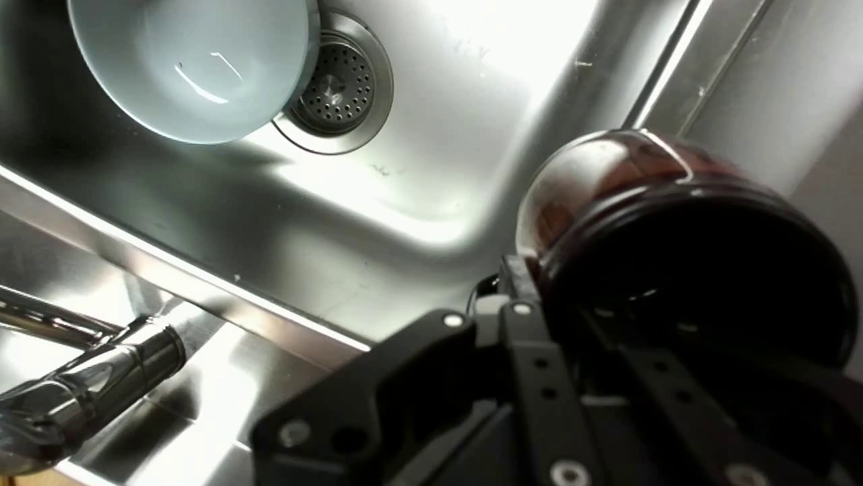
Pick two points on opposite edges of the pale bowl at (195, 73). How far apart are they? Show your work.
Actual size ~ 17.0 cm
Edges: (91, 72), (312, 72)
Size in the image = 312 - 91 = 221 px
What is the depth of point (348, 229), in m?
0.45
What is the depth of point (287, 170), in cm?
45.0
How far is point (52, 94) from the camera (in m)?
0.38
